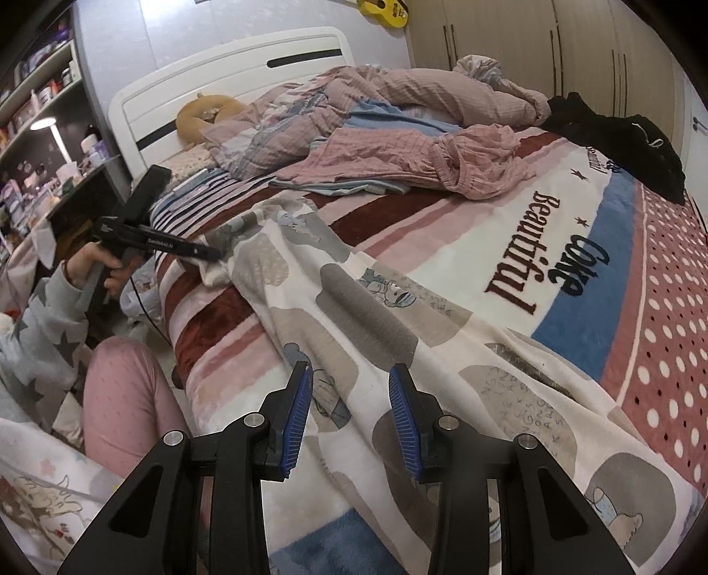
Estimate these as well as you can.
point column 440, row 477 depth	6.3 cm
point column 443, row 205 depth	35.8 cm
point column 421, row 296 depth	24.1 cm
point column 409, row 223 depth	33.9 cm
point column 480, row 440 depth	6.7 cm
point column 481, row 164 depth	34.6 cm
